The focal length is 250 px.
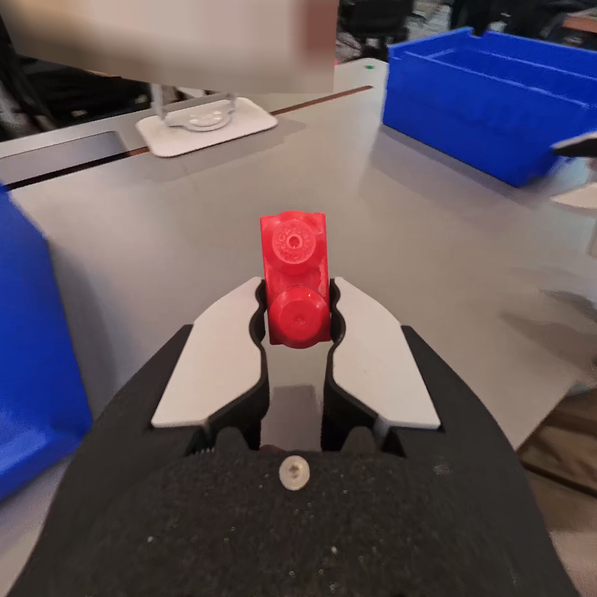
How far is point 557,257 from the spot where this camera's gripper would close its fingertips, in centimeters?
31.9

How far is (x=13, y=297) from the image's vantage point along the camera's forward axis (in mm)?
169

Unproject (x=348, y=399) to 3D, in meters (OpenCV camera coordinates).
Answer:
(0.013, 0.027, 0.067)

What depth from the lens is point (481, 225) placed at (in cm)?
30.8

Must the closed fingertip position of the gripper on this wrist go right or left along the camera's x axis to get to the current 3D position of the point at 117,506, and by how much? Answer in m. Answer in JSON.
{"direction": "left", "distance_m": 0.031}

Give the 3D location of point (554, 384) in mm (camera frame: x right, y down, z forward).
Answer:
(206, 70, 202)

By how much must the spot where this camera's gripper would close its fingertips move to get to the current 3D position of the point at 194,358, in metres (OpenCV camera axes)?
(-0.032, 0.029, -0.064)

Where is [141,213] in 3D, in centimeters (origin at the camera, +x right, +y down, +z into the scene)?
(-20.6, -11.2, 32.8)

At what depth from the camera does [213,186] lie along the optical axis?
360 millimetres

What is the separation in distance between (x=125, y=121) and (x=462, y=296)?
645 mm

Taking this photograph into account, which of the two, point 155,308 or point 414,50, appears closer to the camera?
point 155,308

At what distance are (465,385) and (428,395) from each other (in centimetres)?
1.2

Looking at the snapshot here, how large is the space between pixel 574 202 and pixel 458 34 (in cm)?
49.1

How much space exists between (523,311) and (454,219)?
0.448ft

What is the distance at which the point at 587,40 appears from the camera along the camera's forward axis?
1.071m

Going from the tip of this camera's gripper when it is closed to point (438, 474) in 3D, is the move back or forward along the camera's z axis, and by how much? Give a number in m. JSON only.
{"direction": "back", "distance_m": 0.091}

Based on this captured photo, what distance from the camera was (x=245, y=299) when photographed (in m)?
0.106

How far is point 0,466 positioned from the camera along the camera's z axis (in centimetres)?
13.3

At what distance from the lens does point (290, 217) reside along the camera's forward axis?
0.337 feet

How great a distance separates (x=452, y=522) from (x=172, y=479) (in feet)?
0.167

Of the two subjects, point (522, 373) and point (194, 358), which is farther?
point (522, 373)

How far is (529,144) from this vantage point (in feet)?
1.023

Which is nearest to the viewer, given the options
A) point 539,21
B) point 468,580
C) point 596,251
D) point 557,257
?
point 468,580

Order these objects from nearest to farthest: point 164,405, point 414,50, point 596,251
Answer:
1. point 164,405
2. point 596,251
3. point 414,50

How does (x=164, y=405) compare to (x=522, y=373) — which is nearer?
(x=164, y=405)

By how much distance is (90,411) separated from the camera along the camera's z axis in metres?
0.192

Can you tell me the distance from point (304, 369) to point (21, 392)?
0.171m
